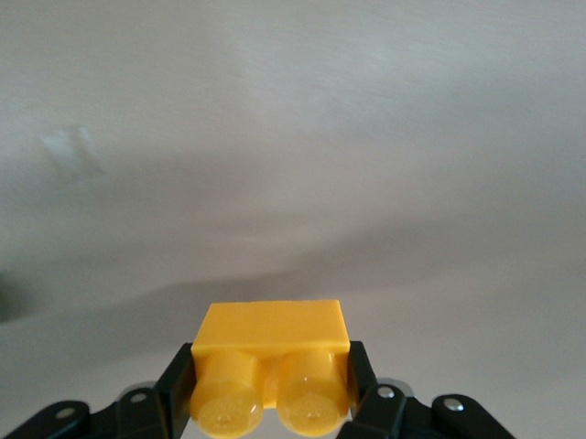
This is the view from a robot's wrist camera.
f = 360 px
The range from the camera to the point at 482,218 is 25.1 cm.
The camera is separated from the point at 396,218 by 24.0 cm.
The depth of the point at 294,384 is 13.1 cm.
